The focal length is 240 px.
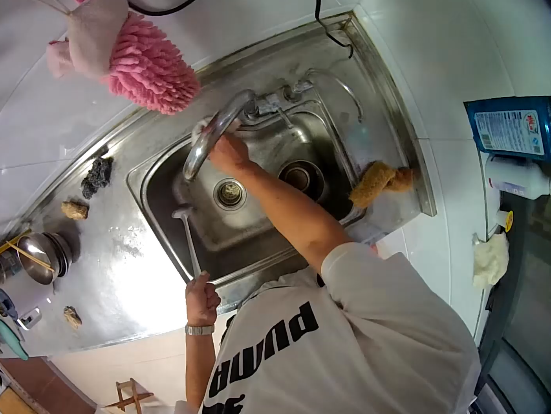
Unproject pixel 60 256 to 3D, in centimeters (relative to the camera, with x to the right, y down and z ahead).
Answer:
(-63.6, 15.6, 50.1)

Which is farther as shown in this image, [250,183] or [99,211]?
[99,211]

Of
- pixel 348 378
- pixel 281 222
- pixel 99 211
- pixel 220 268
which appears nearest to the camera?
pixel 348 378

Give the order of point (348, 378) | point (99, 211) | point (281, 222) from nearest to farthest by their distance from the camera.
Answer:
point (348, 378)
point (281, 222)
point (99, 211)

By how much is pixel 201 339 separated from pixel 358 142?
0.59m

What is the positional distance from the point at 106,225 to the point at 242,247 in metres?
0.46

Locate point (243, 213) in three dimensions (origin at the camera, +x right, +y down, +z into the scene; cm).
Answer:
(-10.9, 2.0, 81.0)

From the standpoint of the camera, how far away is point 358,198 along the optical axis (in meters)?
0.60

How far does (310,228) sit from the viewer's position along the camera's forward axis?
37.1 cm

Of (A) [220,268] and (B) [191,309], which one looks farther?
(A) [220,268]

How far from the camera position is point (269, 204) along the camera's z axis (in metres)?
0.42

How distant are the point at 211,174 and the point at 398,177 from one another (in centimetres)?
57.6

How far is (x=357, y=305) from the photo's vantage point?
9.53 inches

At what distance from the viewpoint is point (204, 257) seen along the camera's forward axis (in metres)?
0.81

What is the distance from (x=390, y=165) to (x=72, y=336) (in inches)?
55.00

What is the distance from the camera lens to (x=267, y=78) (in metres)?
0.53

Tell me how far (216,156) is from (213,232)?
38.0 centimetres

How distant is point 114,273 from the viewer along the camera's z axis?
0.59 metres

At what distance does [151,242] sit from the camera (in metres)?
0.59

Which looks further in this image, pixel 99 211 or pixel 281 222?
pixel 99 211

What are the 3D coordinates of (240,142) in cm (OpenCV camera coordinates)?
(-7.6, -14.4, 52.6)

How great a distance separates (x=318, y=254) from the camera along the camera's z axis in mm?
358

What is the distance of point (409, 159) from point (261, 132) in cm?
46.8
